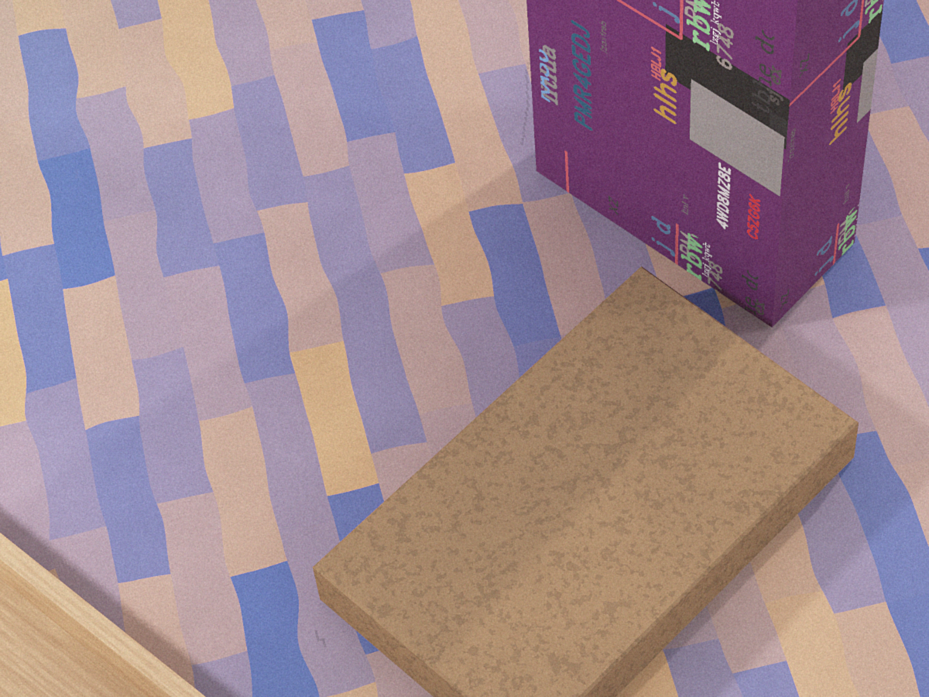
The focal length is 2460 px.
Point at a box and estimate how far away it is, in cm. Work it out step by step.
Position in the image: (588, 506)
Edges: (415, 680), (750, 345)
Size in pixels = √((750 - 415)² + (680 - 345)²) = 474 px
Physical size ≈ 13.8 cm
Depth = focal length × physical size / size in pixels = 2460 × 13.8 / 474 = 71.6 cm
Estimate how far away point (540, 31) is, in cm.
71.7
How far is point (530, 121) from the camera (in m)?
0.79
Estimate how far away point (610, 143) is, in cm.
73.3
